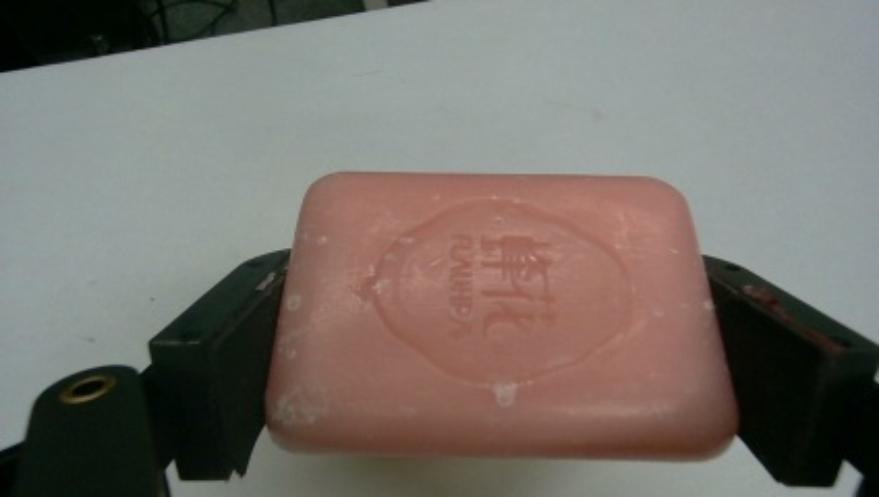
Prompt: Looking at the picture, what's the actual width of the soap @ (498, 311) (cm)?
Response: ~4.9 centimetres

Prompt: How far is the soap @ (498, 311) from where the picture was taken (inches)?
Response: ~3.0 inches

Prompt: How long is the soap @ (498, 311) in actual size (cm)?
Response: ~7.5 centimetres

